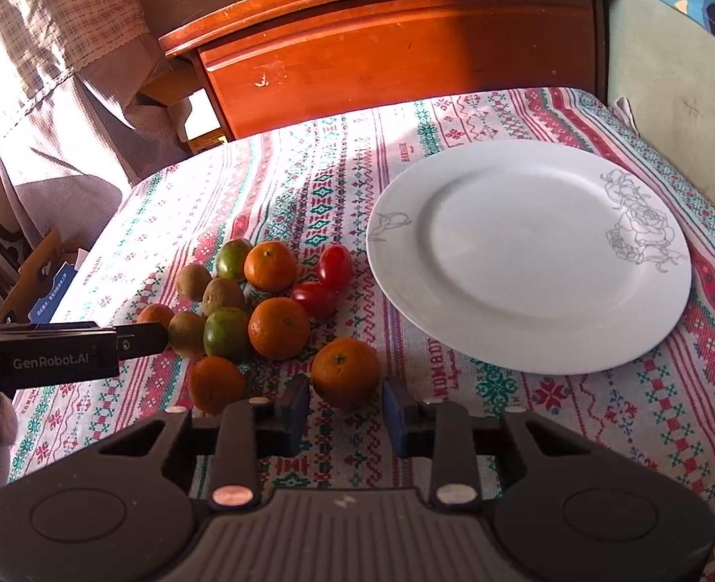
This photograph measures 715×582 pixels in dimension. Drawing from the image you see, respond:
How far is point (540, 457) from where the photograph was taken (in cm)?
6.3

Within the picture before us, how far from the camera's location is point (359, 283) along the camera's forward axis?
0.225m

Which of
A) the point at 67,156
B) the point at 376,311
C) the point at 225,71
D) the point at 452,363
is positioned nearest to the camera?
the point at 452,363

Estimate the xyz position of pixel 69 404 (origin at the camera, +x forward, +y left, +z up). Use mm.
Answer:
(207, 208, -82)

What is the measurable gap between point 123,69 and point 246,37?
0.300 meters

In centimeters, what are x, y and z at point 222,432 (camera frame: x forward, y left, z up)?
(7.6, 3.0, -3.1)

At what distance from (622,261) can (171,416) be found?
22.9cm

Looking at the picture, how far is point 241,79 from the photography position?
360mm

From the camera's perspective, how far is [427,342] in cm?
18.1

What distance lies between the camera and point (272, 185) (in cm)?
32.7

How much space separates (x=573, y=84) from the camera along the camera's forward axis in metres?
0.325

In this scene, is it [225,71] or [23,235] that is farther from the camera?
[23,235]

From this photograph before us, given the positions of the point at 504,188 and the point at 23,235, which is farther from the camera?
the point at 23,235

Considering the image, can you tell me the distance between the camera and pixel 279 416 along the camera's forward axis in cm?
9.6

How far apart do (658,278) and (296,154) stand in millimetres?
326

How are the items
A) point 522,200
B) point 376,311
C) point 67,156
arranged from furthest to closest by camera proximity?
point 67,156 > point 522,200 > point 376,311

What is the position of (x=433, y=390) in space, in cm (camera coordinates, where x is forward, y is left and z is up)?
(16.7, -3.5, -4.5)

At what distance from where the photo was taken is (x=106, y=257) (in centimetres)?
32.8

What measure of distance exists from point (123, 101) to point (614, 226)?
2.049 ft

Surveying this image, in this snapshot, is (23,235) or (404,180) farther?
(23,235)

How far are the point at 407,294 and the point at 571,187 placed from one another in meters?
0.155

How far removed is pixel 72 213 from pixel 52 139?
0.452 feet

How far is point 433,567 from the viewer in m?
0.040
